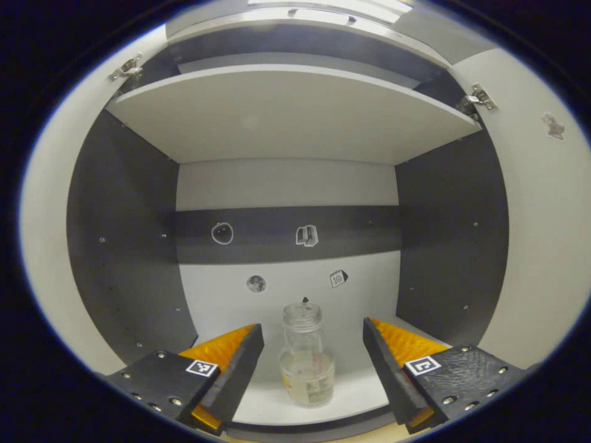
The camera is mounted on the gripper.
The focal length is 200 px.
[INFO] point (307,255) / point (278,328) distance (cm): 20.6
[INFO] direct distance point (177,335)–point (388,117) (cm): 53.8
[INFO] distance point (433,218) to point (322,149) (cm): 26.2
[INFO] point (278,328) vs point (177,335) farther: point (278,328)
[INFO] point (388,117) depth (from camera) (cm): 21.2
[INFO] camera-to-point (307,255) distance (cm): 39.2
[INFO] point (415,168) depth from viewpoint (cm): 35.0
